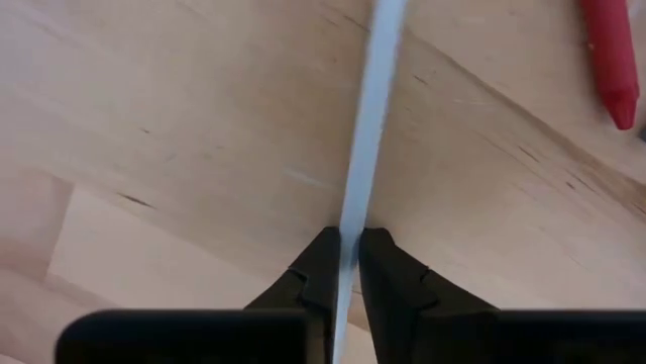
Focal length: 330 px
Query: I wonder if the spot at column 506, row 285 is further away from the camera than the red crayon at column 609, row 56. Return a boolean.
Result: True
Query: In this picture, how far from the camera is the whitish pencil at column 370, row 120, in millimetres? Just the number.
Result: 94
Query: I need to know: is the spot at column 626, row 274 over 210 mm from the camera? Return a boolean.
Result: False
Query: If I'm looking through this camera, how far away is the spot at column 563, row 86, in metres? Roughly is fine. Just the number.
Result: 0.09
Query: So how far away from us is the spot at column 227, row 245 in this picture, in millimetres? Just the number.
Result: 111
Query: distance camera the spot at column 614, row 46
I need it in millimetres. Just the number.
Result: 81
